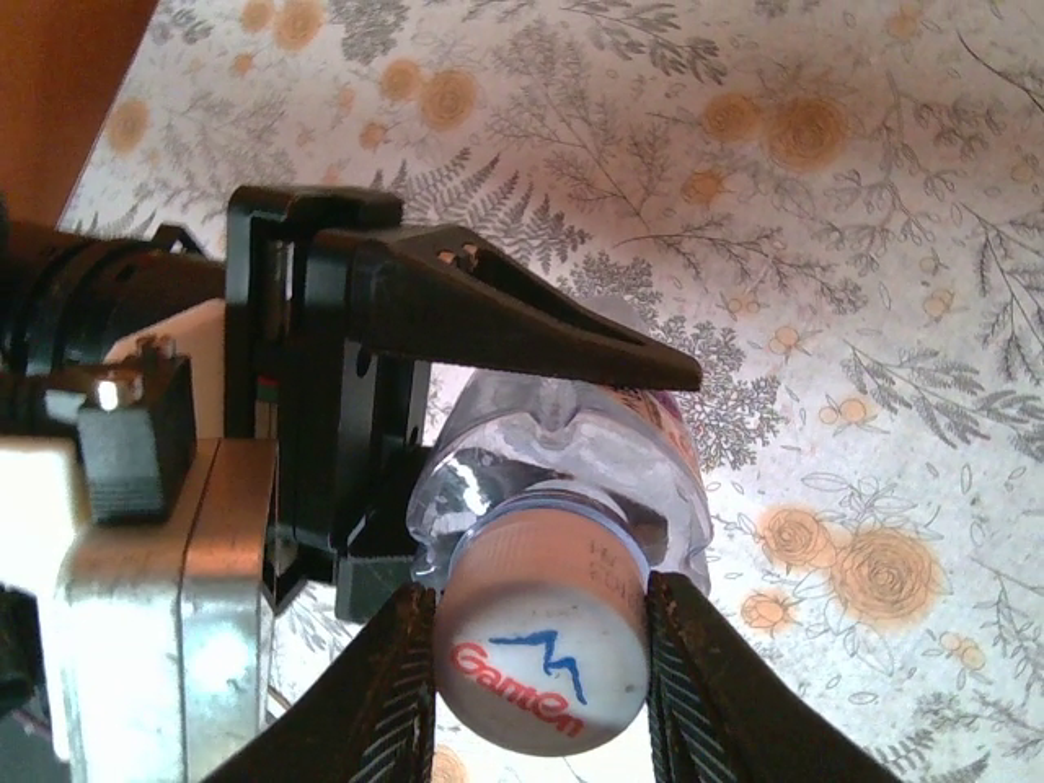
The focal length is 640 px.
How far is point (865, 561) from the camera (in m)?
0.297
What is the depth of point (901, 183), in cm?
30.5
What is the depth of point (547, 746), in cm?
9.3
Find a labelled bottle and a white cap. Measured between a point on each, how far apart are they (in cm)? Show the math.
Labelled bottle: at (560, 488), depth ≈ 11.1 cm
White cap: at (542, 643), depth ≈ 8.8 cm
Gap in the image plane ≈ 1.9 cm
Depth gap = 11.1 - 8.8 = 2.3 cm
Total distance = √(gap in the image plane² + depth gap²) = √(1.9² + 2.3²) = 3.0 cm
